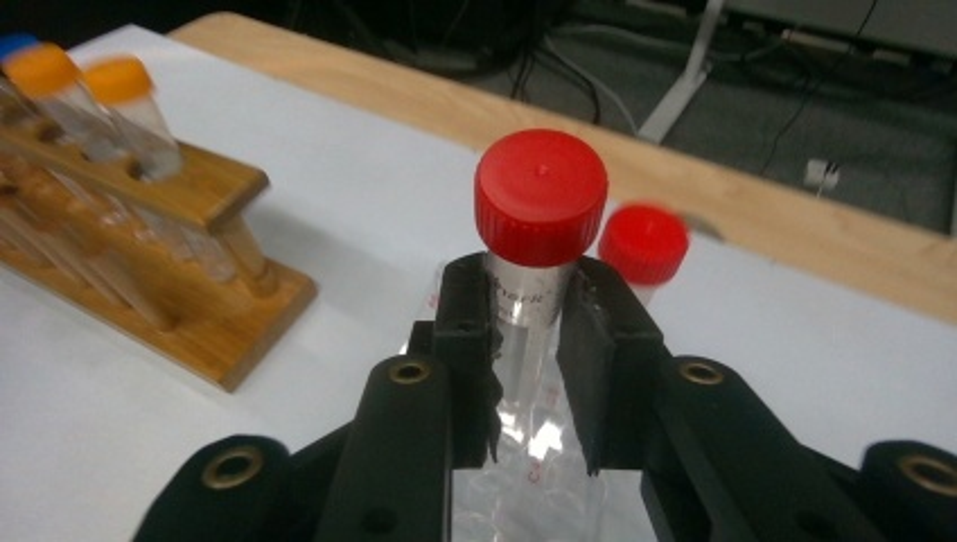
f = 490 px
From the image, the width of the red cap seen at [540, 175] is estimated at 0.017 m.
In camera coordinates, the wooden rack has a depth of 0.240 m.
